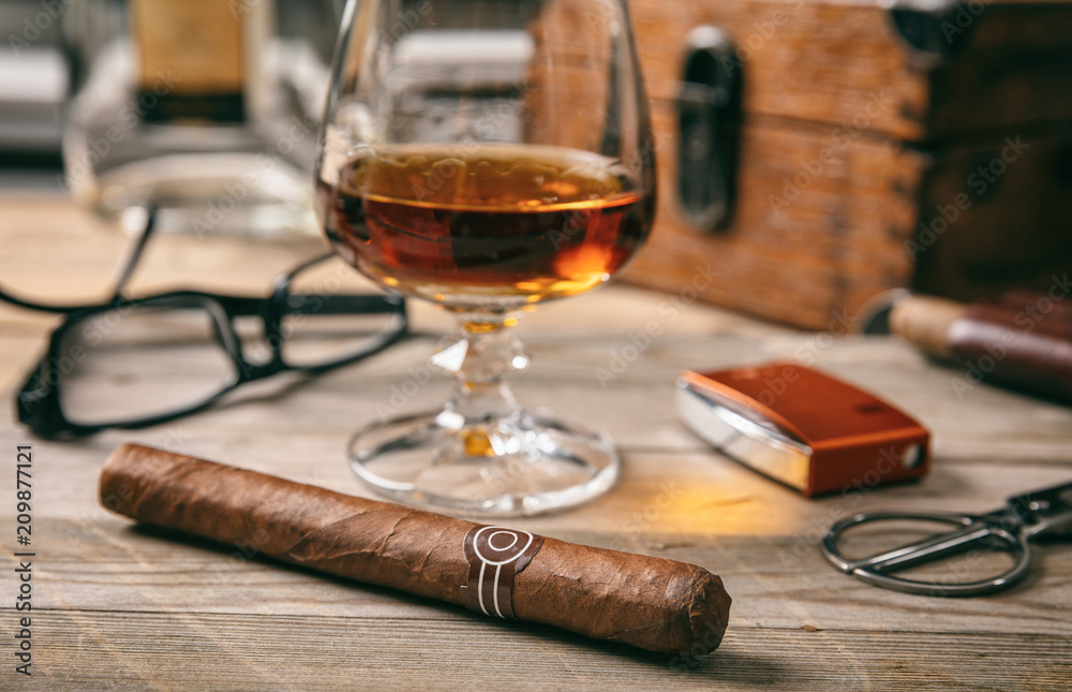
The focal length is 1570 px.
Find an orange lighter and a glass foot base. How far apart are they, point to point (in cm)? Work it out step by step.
Orange lighter: pixel (804, 427), depth ≈ 37.5 cm
Glass foot base: pixel (485, 464), depth ≈ 38.1 cm
Difference across the image ≈ 7.7 cm
Depth difference = 38.1 − 37.5 = 0.6 cm
Straight-line distance = √(difference across the image² + depth difference²) = √(7.7² + 0.6²) = 7.7 cm
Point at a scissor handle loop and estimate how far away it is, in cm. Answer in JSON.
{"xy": [932, 553], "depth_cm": 34.5}
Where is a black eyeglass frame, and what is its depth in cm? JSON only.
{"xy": [225, 334], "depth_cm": 45.0}
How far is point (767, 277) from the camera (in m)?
0.595
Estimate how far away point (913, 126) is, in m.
0.527
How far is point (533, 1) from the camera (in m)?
0.368
